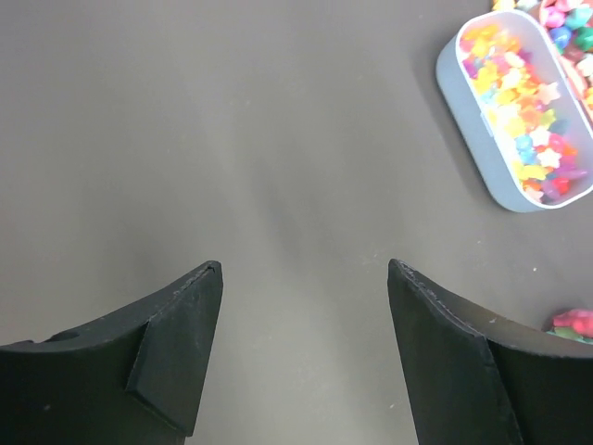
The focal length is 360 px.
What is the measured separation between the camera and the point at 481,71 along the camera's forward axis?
1.151 feet

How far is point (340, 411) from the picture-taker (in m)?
0.307

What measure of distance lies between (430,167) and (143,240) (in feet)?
0.882

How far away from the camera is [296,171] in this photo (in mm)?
324

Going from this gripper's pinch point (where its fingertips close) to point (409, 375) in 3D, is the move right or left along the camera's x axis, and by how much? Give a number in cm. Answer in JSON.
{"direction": "right", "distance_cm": 3.5}

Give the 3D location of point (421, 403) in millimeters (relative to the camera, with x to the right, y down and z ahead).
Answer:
(36, 54, 106)

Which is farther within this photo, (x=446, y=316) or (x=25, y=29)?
(x=25, y=29)

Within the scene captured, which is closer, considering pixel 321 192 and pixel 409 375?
pixel 409 375

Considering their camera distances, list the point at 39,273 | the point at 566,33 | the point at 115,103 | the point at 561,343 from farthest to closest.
1. the point at 566,33
2. the point at 115,103
3. the point at 39,273
4. the point at 561,343

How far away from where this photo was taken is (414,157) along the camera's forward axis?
348 mm

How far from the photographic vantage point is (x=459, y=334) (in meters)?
0.080

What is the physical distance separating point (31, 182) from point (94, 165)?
48 mm

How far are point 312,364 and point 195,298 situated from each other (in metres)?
0.219

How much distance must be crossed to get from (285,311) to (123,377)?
242 millimetres

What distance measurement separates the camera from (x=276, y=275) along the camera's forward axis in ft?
1.018

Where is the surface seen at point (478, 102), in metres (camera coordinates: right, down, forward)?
(0.158, -0.108, 0.321)

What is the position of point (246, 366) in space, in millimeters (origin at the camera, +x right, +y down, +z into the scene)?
(-45, 118, 297)

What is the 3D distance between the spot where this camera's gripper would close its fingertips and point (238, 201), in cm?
17.6

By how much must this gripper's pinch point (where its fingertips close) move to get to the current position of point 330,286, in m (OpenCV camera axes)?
(0.025, 0.037, 0.168)

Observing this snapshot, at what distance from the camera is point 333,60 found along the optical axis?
1.129ft

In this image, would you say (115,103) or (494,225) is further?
(494,225)

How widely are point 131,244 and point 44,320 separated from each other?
8.4 centimetres

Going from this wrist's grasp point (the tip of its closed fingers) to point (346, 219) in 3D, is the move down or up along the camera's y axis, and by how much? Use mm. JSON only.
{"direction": "up", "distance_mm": 23}

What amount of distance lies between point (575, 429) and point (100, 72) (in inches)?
14.30

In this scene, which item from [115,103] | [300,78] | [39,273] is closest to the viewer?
[39,273]

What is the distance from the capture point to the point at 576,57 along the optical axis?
0.386 metres

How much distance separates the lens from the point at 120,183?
0.296 meters
